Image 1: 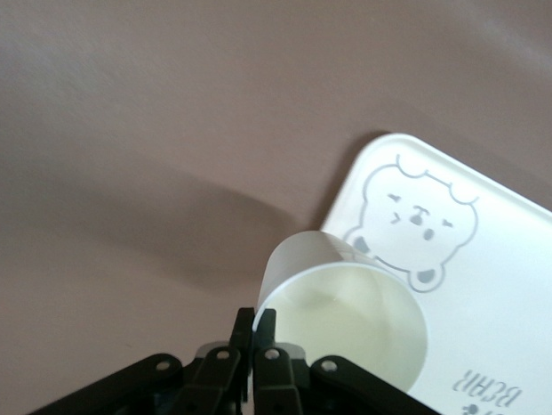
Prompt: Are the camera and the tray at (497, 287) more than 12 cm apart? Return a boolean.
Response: True

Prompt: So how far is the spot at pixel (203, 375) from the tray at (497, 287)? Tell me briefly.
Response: Roughly 27.9 cm in a straight line.

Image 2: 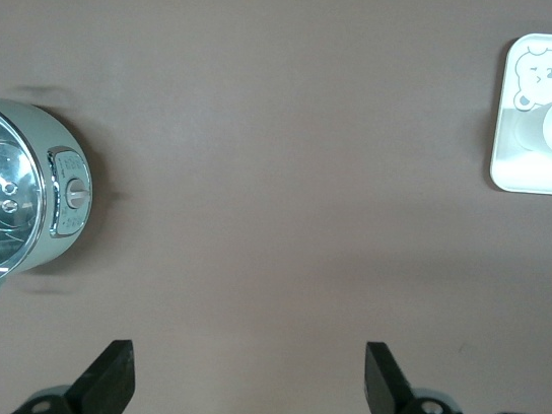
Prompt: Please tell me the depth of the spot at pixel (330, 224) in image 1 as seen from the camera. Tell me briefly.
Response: It's roughly 26.0 cm from the lens.

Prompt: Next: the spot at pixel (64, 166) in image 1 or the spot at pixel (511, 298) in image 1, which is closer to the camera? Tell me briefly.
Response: The spot at pixel (64, 166) in image 1 is nearer.

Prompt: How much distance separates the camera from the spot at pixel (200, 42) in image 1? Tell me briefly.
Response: It's roughly 23.3 cm from the lens.

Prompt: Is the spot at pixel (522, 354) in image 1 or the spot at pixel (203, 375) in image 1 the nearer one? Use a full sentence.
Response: It looks like the spot at pixel (203, 375) in image 1 is nearer.

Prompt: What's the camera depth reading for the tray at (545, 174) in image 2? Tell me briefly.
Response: It's roughly 57.3 cm from the lens.

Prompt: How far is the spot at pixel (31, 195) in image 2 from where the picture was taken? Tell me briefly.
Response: 52.6 cm from the camera.

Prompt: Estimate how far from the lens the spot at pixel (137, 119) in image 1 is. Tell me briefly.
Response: 23.7 cm from the camera.

